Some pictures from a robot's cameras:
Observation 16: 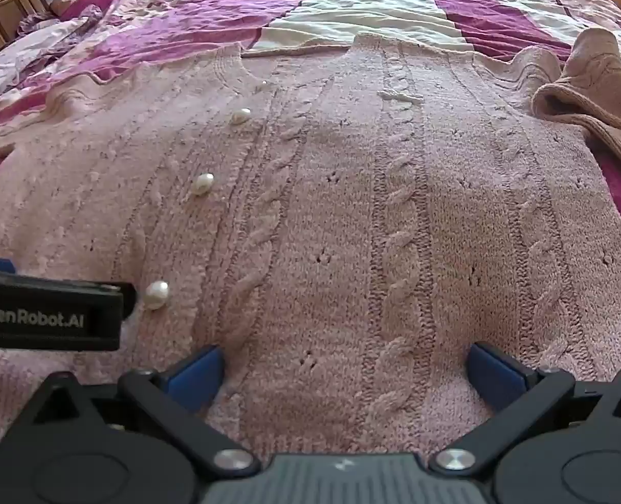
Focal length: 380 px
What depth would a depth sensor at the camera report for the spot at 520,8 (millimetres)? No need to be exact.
Close to 640mm.
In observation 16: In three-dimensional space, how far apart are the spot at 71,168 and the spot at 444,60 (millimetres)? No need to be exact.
Best guess: 356mm.
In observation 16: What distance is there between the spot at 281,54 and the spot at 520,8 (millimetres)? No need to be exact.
About 661mm.
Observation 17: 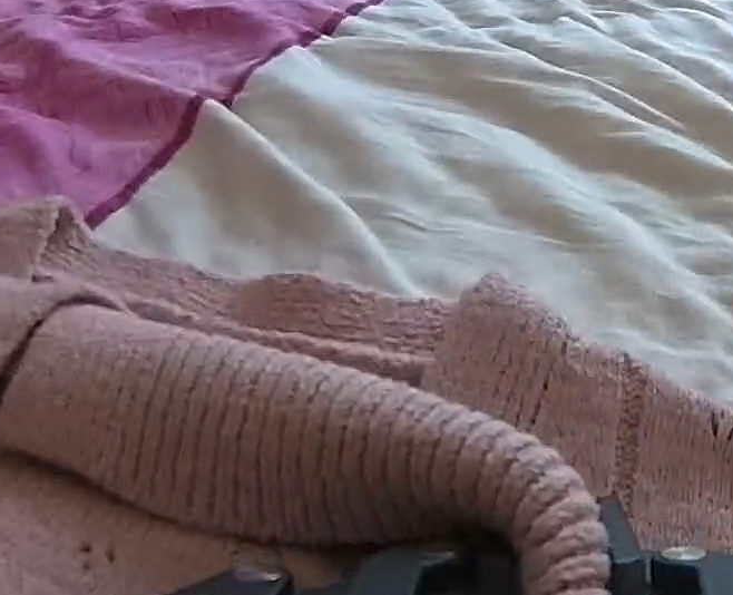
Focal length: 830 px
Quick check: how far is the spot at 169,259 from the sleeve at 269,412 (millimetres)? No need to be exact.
It comes to 150mm.
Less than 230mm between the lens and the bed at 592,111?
no
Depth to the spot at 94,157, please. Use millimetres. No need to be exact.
Around 326mm.
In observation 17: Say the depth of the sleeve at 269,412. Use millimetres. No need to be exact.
The depth is 127mm.
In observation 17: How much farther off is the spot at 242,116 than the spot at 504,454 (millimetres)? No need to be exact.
That's about 238mm.
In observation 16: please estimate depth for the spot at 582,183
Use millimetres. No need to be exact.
Somewhere near 162mm.
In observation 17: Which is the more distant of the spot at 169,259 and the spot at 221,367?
The spot at 169,259 lies farther out.
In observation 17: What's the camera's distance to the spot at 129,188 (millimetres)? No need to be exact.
Roughly 308mm.
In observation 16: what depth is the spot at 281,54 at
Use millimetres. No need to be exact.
Close to 384mm.
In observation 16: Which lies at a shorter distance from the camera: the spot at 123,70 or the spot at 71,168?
Going with the spot at 71,168.
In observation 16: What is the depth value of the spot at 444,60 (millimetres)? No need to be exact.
335mm.
